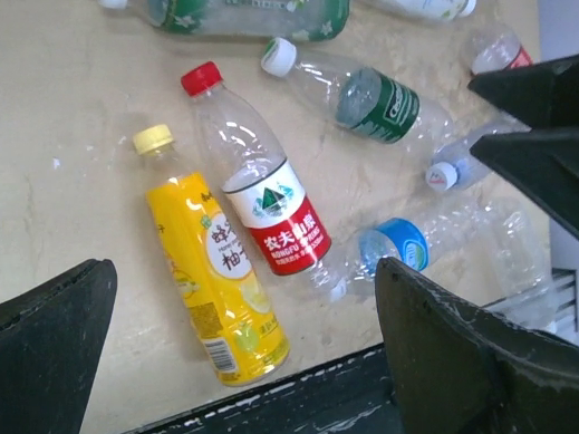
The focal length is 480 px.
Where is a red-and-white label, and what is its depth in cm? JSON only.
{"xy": [276, 211], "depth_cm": 40.1}
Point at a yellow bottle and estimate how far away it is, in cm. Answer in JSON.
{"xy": [239, 333], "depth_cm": 37.6}
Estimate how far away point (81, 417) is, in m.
0.119
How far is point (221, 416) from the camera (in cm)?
44.0
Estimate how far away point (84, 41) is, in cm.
37.8
